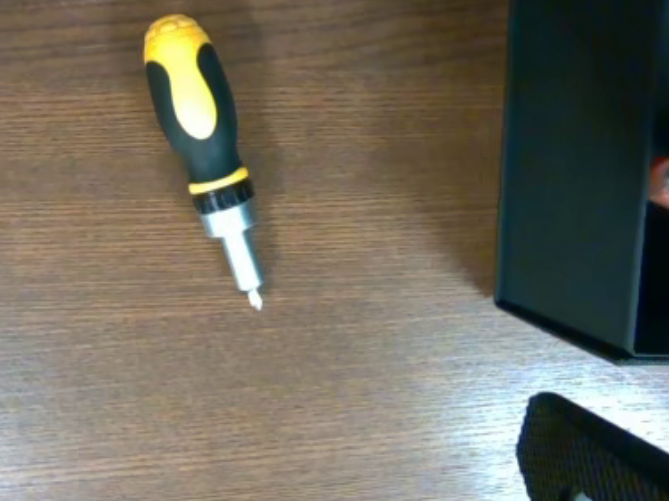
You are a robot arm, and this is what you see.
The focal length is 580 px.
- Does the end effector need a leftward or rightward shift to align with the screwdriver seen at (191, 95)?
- For the screwdriver, it's left.
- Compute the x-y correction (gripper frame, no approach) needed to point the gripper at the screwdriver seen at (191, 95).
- Go 2.1 cm left and 2.1 cm up.
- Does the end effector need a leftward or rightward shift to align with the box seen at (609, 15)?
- For the box, it's right.
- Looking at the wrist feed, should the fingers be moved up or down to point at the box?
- Nudge it up.
